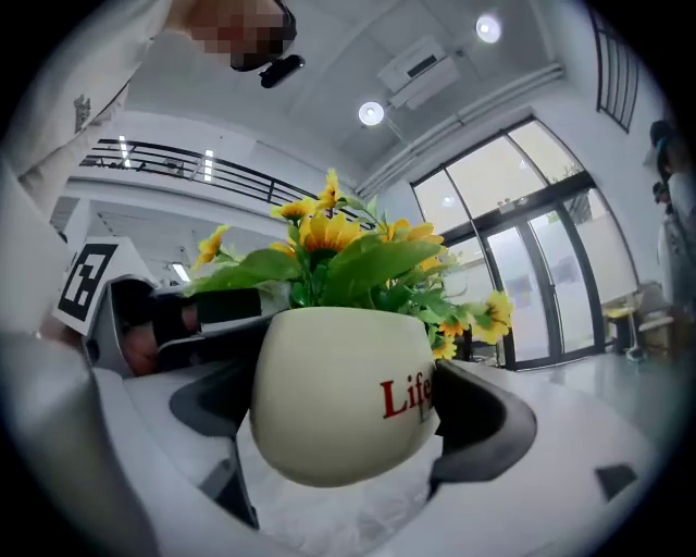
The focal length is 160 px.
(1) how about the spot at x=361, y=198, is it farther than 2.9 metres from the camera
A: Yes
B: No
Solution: A
